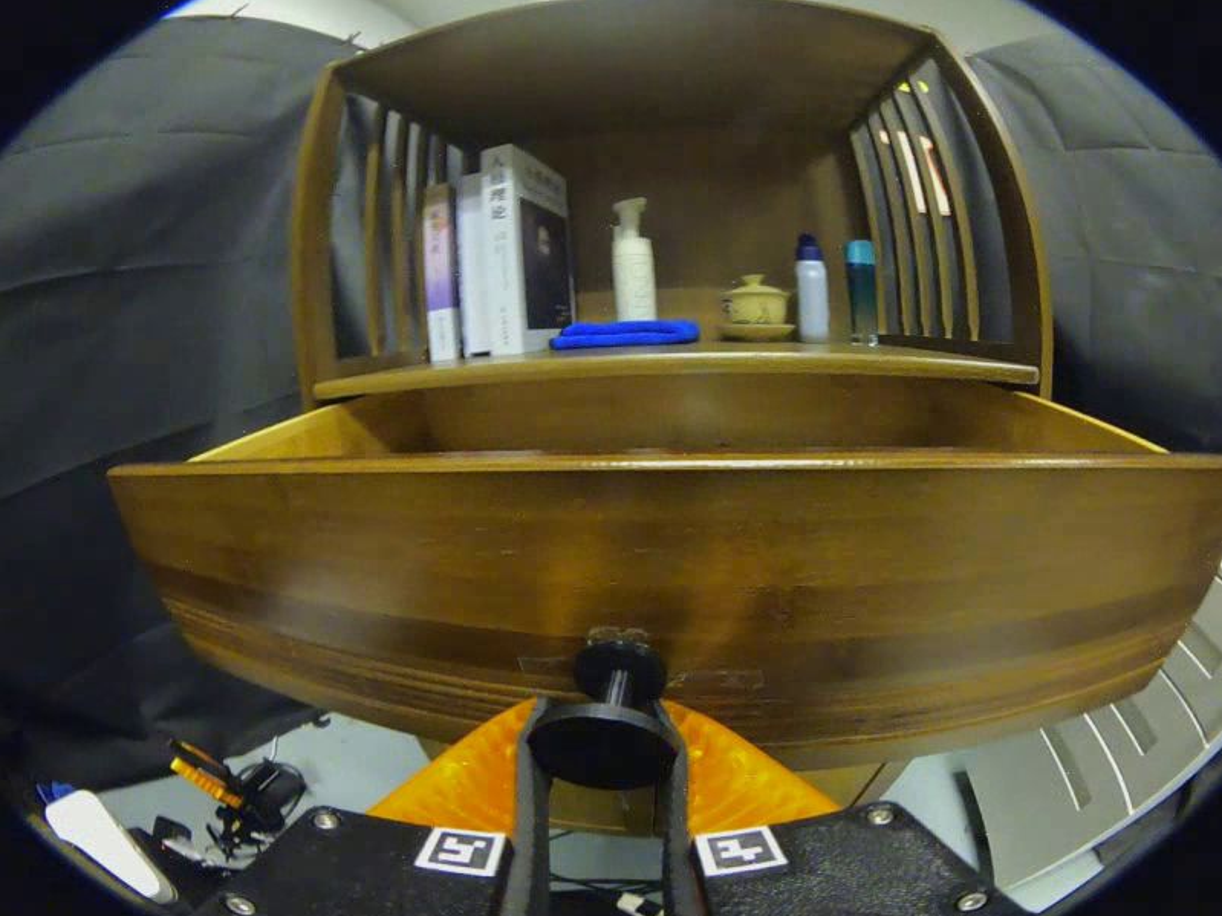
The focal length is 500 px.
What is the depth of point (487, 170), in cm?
39.9
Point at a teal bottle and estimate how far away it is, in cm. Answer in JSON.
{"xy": [860, 292], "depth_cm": 46.2}
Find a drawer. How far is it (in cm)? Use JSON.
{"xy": [678, 580], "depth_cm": 12.2}
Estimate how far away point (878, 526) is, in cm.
10.8
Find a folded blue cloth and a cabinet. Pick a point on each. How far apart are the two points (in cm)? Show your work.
Folded blue cloth: at (624, 332), depth: about 46.8 cm
Cabinet: at (663, 153), depth: about 50.7 cm
Gap in the image plane: about 33.6 cm
Depth gap = 50.7 - 46.8 = 3.9 cm
Total distance = sqrt(gap in the image plane^2 + depth gap^2) = sqrt(33.6^2 + 3.9^2) = 33.8 cm
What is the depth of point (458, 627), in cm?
14.2
